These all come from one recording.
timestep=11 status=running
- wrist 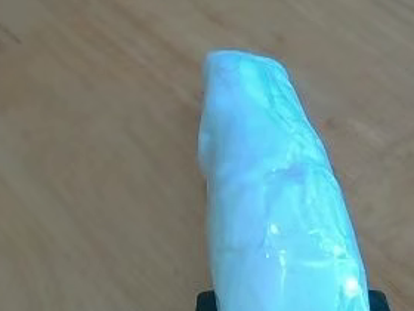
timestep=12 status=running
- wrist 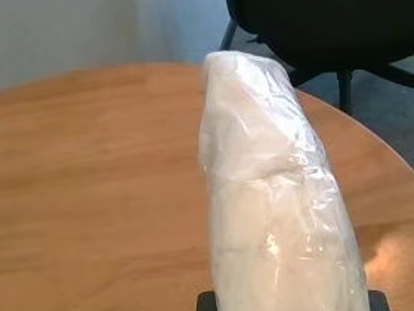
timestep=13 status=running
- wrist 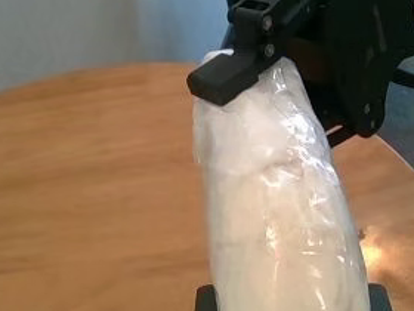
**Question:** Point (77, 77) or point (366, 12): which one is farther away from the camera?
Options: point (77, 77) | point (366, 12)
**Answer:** point (77, 77)

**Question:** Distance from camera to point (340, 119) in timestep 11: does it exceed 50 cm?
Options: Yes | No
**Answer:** No

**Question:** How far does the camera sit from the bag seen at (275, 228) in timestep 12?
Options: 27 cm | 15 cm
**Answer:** 15 cm

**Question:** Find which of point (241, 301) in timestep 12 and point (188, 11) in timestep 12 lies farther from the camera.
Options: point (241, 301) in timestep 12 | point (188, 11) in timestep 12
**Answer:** point (188, 11) in timestep 12

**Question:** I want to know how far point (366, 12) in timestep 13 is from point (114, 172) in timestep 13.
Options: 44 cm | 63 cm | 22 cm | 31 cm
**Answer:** 31 cm

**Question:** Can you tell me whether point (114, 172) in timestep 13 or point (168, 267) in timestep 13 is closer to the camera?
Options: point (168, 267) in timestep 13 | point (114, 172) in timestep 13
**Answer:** point (168, 267) in timestep 13

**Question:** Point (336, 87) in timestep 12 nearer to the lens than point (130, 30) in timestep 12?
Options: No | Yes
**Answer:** No

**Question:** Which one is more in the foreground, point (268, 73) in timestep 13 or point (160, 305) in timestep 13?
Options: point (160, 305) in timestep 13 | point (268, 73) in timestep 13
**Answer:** point (268, 73) in timestep 13

